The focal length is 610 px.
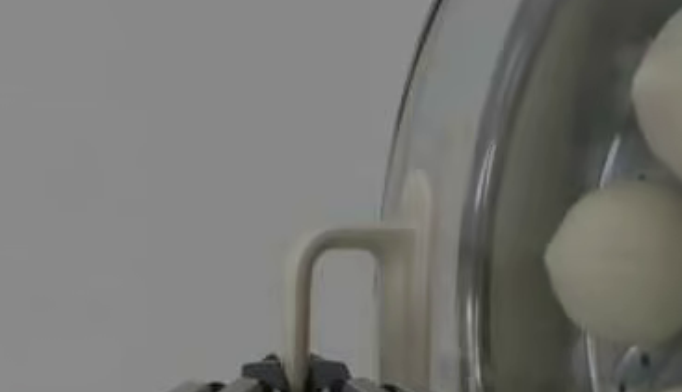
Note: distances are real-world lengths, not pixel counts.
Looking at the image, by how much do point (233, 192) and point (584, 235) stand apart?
30.5cm

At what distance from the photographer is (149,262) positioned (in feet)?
1.650

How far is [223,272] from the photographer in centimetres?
51.2

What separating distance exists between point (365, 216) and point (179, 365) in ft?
0.665

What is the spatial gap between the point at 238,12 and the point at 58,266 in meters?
0.260

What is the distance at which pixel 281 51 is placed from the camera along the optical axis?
20.23 inches

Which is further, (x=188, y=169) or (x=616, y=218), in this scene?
(x=188, y=169)

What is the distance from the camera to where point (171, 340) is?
1.648 feet

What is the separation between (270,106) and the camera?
520 millimetres

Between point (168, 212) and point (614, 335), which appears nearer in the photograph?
point (614, 335)

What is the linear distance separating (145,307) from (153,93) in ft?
0.589

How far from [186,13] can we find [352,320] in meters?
0.291

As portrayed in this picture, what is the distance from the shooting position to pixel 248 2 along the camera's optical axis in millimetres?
503

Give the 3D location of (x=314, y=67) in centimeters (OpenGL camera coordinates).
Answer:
(-2.3, 10.7, -51.9)

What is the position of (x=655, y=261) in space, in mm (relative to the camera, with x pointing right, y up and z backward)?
(126, -27, -263)

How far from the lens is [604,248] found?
278 mm

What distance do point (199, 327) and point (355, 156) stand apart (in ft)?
0.648

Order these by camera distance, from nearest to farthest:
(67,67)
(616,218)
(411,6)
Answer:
(616,218)
(67,67)
(411,6)

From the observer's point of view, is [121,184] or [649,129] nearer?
[649,129]

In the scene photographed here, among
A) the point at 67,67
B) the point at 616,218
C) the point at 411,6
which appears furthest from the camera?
the point at 411,6

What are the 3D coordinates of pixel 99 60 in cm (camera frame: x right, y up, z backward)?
(-19.8, 11.1, -48.4)

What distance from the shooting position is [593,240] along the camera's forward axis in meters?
0.284

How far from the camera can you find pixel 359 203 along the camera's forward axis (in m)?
0.532
